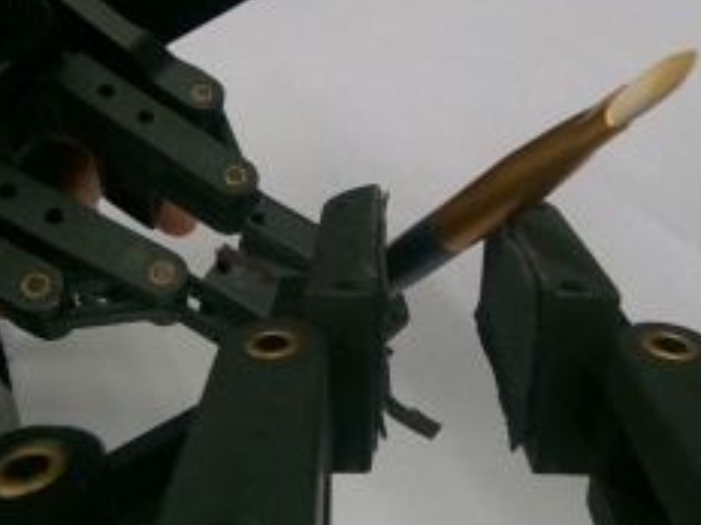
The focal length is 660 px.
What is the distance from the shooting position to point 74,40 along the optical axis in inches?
5.79

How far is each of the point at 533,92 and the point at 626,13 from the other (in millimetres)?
75

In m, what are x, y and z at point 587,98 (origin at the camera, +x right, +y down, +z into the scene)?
(0.112, -0.078, 0.300)

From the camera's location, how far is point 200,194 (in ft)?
0.475

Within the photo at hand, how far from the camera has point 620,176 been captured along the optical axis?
0.263m

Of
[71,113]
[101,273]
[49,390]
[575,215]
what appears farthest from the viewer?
[49,390]

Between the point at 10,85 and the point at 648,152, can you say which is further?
the point at 648,152

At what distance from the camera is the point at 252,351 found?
0.240 ft

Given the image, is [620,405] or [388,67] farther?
[388,67]

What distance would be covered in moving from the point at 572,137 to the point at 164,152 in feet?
0.281

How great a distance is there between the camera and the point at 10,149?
5.59 inches

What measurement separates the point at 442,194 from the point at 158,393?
145 millimetres

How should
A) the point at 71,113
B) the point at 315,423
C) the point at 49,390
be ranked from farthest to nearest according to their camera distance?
the point at 49,390 → the point at 71,113 → the point at 315,423

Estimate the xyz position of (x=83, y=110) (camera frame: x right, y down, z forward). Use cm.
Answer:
(-5.7, -3.3, 14.2)

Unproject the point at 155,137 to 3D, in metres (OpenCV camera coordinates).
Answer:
(-0.041, -0.027, 0.139)

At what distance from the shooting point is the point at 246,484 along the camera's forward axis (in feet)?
0.182

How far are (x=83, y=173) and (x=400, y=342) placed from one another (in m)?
0.128

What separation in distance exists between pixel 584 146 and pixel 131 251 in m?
0.084

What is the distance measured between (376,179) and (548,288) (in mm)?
235

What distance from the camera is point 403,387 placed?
0.235m

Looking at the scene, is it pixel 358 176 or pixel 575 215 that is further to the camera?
pixel 358 176

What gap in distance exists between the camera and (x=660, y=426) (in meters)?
0.061

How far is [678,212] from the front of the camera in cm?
24.4
